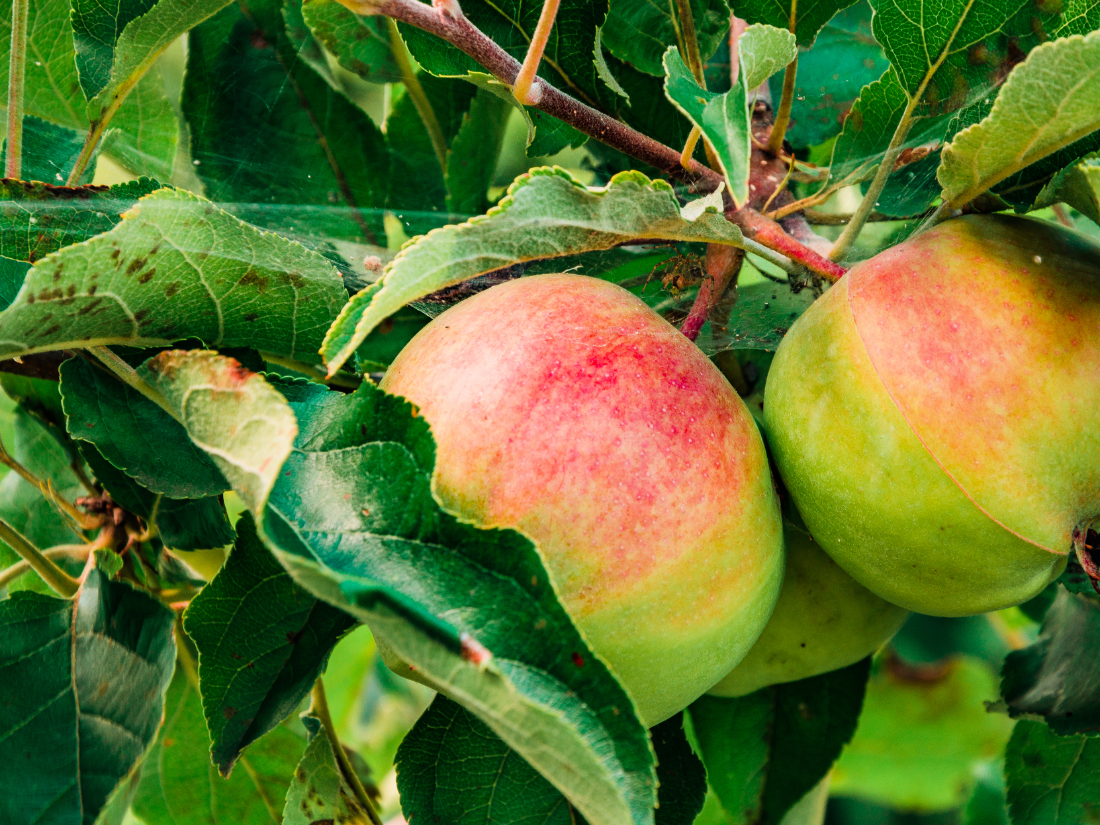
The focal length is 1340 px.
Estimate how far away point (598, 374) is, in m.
0.204
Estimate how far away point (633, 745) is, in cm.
17.4
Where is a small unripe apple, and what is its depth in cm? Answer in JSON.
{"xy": [606, 473], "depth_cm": 19.6}
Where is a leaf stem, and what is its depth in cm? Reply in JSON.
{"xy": [873, 187], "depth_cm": 23.1}
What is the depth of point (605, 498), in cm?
19.5
